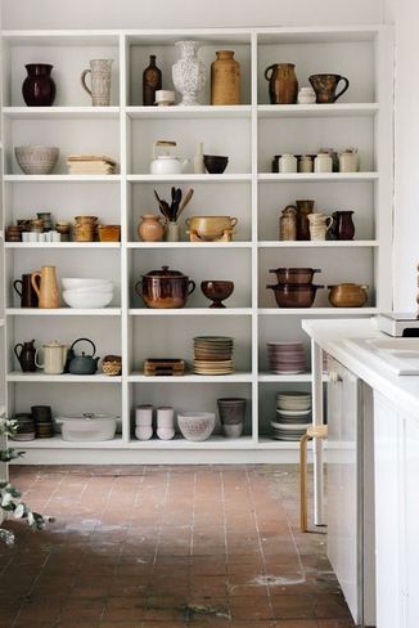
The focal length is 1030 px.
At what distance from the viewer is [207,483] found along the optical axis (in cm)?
517

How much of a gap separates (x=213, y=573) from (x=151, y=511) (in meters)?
0.91

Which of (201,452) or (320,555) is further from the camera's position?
(201,452)

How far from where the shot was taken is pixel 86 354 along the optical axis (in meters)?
5.90

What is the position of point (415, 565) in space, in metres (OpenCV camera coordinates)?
(0.40, 0.48, 1.99)

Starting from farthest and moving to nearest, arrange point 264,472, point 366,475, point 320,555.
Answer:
point 264,472 → point 320,555 → point 366,475

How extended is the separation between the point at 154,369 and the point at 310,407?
34.8 inches

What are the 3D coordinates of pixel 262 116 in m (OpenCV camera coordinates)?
(0.30, -1.11, 5.80)

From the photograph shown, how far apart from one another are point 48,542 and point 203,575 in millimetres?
761

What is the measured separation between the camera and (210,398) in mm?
5994

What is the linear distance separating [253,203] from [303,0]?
4.02ft

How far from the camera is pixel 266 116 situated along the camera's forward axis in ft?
19.0

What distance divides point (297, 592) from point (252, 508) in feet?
3.71

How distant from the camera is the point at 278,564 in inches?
151

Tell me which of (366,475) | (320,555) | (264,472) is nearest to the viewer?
(366,475)

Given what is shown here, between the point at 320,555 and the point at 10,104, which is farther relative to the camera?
the point at 10,104

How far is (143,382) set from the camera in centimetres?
589

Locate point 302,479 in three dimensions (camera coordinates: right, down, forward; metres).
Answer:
(0.38, 0.68, 4.24)

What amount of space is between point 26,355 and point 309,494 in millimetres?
1806

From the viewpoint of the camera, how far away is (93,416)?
18.8 feet

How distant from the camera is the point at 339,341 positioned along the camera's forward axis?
3.29 m

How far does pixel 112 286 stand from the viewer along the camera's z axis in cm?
570

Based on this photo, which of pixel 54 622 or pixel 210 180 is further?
pixel 210 180
